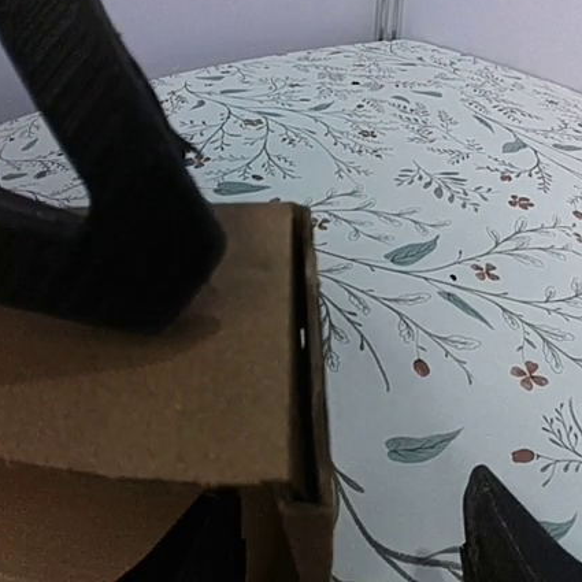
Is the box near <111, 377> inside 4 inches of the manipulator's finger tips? yes
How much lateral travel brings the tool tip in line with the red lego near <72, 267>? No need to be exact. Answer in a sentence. I can't answer that: there isn't a red lego in the photo.
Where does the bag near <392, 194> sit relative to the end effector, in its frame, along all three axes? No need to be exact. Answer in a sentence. No bag in view, so I can't say.
